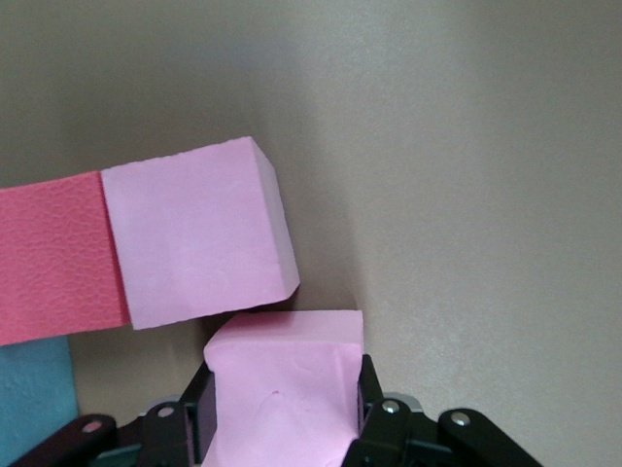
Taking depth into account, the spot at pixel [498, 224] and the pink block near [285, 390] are 13.6 centimeters apart.
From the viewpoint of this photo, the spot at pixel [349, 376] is 13.1 centimeters away.
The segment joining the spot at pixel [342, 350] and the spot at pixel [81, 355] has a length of 15.5 centimeters.
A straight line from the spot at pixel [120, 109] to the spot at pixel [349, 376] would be 18.1 centimeters long.
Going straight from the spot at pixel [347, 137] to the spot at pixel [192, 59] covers 9.4 centimeters.
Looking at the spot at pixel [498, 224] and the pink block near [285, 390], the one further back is the spot at pixel [498, 224].
